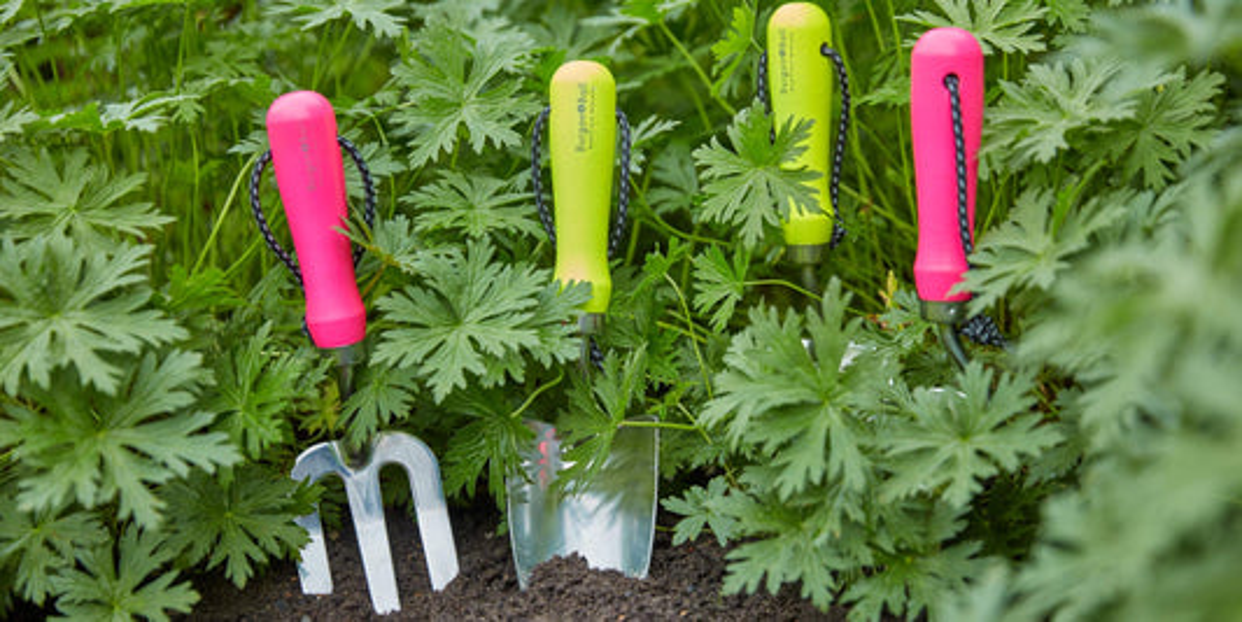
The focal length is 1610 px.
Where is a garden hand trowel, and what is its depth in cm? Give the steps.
Position in the image: (583, 257)
Opposite edges: (583, 61), (593, 564)
Apparent size = sqrt((593 - 583)^2 + (564 - 61)^2) = 503 px
True size ≈ 26.6 cm
Distance = focal length * true size / apparent size = 1610 * 26.6 / 503 = 85.1 cm
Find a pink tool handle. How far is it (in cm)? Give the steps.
Position in the image: (942, 154)
Opposite edges: (937, 301), (949, 29)
Apparent size = sqrt((949 - 937)^2 + (301 - 29)^2) = 272 px
True size ≈ 13.0 cm
Distance = focal length * true size / apparent size = 1610 * 13.0 / 272 = 76.9 cm
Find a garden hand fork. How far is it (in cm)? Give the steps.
Position in the image: (346, 334)
Opposite edges: (294, 96), (397, 609)
Apparent size = sqrt((397 - 294)^2 + (609 - 96)^2) = 523 px
True size ≈ 26.5 cm
Distance = focal length * true size / apparent size = 1610 * 26.5 / 523 = 81.6 cm
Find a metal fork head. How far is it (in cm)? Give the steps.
Position in the image: (376, 516)
Opposite edges: (373, 439), (392, 611)
Apparent size = sqrt((392 - 373)^2 + (611 - 439)^2) = 173 px
True size ≈ 9.1 cm
Distance = focal length * true size / apparent size = 1610 * 9.1 / 173 = 84.7 cm
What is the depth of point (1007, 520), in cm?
74.9
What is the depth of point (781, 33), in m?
0.827
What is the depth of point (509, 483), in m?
0.866
